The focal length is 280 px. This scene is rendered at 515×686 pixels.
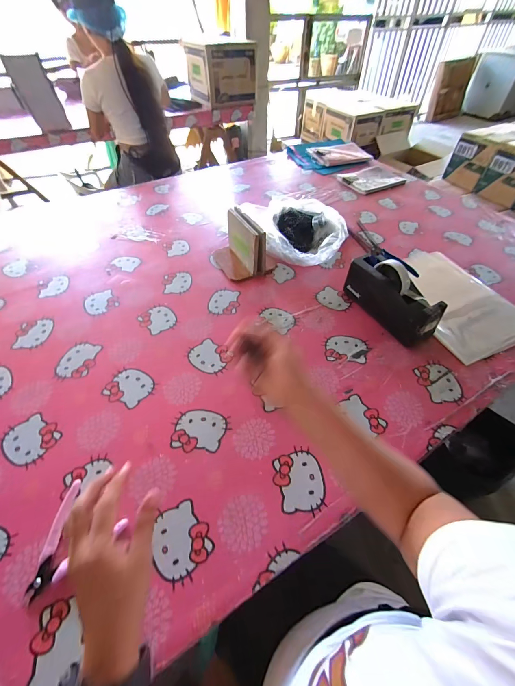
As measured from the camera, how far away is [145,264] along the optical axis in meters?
0.737

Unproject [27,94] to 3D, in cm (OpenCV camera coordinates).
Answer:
(-113.7, -123.3, 131.9)

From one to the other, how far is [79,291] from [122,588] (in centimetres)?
62.6

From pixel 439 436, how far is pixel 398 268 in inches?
12.12

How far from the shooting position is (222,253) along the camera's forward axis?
29.96 inches

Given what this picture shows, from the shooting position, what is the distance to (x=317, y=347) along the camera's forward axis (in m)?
0.571

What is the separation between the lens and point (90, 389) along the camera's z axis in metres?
0.514

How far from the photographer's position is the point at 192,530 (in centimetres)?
39.1

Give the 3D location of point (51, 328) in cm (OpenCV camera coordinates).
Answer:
(-44.7, -3.4, 60.4)

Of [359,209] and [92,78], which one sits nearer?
[359,209]

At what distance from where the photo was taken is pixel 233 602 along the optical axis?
35.0 centimetres

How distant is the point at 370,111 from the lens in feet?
7.083

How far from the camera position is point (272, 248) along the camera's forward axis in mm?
729

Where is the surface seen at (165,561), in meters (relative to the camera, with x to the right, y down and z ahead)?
(-0.118, 0.278, 0.371)

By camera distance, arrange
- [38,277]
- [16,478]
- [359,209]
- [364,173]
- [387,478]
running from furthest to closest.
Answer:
[364,173] > [359,209] > [38,277] > [16,478] > [387,478]

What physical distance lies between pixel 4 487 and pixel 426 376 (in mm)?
716

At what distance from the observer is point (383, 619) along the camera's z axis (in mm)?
346

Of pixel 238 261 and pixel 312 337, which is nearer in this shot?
pixel 312 337

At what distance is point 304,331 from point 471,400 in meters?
0.318

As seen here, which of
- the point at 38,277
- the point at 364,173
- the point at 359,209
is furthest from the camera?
the point at 364,173

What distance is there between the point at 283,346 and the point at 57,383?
44.7cm

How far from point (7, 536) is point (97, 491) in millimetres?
231

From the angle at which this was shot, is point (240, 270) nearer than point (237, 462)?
No
